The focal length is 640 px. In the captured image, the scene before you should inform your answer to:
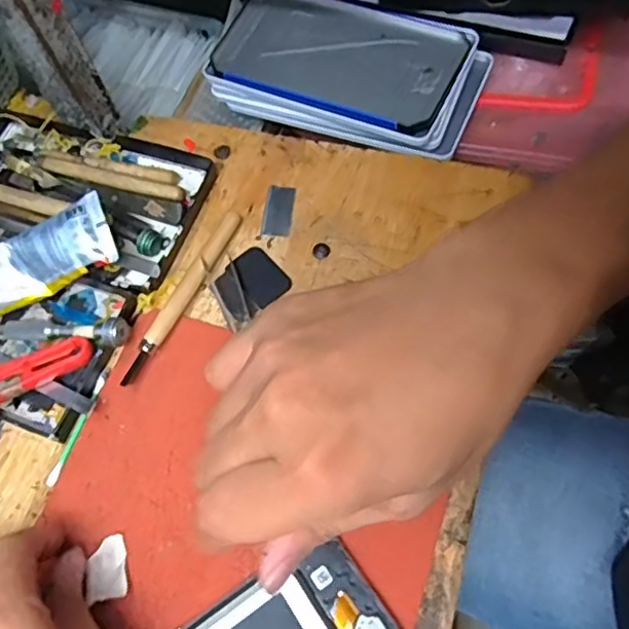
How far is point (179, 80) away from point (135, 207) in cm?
24.0

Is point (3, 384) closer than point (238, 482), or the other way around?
point (238, 482)

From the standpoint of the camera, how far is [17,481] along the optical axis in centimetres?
36.2

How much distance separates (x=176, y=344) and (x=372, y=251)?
0.436 feet

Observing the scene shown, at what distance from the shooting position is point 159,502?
0.35m

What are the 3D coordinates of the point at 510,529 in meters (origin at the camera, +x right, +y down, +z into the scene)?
(0.114, 0.126, 0.383)

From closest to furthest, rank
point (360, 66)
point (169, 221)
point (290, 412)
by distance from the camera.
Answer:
point (290, 412) < point (169, 221) < point (360, 66)

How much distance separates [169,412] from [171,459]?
0.03 m

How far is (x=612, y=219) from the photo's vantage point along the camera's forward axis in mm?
245

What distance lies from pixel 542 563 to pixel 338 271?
0.683ft

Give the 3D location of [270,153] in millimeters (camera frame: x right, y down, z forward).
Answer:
(-31, -111, 439)

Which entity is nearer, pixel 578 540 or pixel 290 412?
pixel 290 412

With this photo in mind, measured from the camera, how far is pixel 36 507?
0.35 metres

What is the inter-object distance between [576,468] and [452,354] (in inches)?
8.99

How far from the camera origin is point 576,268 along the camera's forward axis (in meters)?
0.23

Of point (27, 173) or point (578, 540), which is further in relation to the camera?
point (27, 173)

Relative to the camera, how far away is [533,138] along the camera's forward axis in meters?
0.46

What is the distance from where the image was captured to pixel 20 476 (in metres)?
0.36

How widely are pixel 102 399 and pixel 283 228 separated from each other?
0.504 ft

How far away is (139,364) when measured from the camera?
1.226ft

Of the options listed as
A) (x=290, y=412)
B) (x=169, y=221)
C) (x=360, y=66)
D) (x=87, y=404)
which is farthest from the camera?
(x=360, y=66)

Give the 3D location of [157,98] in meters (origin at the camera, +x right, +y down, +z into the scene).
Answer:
(-0.148, -0.204, 0.595)

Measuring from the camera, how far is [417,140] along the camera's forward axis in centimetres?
44.0
